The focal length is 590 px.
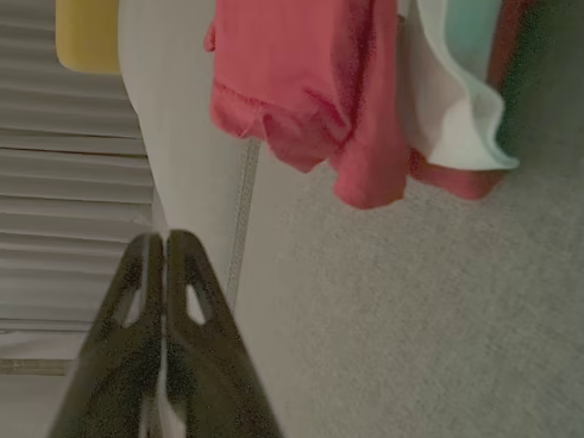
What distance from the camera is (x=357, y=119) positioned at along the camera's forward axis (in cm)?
16.3

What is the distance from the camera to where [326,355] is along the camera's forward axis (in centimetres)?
26.5

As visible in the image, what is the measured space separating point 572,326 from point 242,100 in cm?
12.3

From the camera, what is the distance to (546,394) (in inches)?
6.27

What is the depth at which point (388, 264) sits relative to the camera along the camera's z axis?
223 millimetres

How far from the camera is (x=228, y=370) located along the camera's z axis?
7.5 centimetres

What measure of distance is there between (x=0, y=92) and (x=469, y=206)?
3671mm

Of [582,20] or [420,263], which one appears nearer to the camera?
[582,20]

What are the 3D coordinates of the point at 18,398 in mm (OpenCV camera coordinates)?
(-1625, 1088, 3285)

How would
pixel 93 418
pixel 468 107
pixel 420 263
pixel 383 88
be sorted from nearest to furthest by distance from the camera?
pixel 93 418 < pixel 468 107 < pixel 383 88 < pixel 420 263

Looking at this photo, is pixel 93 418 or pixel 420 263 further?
pixel 420 263

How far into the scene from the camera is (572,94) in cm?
15.5

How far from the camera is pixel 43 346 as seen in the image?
12.225 feet

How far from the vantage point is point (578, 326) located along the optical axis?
15.2cm

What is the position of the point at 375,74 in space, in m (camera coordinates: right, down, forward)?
(0.020, -0.036, 0.154)

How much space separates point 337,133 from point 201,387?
4.11 inches

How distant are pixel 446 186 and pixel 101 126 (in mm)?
3637

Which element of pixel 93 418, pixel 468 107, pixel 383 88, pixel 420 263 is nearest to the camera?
pixel 93 418

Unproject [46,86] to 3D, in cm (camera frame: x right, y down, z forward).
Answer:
(-148.5, -81.8, 335.5)

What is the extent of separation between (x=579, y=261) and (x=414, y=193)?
0.07 metres

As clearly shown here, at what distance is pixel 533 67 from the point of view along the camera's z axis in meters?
0.17

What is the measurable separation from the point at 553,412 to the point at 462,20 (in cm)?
9.5
